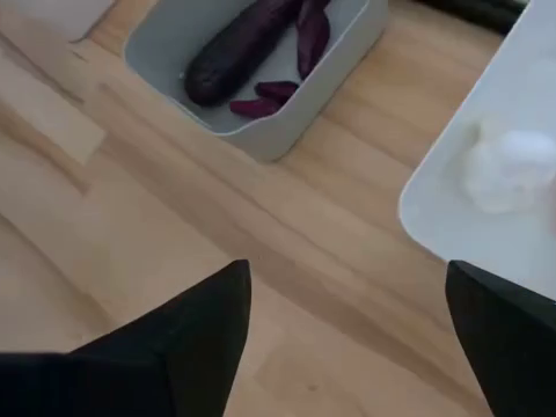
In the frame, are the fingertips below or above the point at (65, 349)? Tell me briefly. In the frame, the fingertips are above the point at (65, 349).
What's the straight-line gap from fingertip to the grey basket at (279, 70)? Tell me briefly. The gap between the jaw tips and the grey basket at (279, 70) is about 27.8 cm.
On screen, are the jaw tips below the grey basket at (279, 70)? Yes.
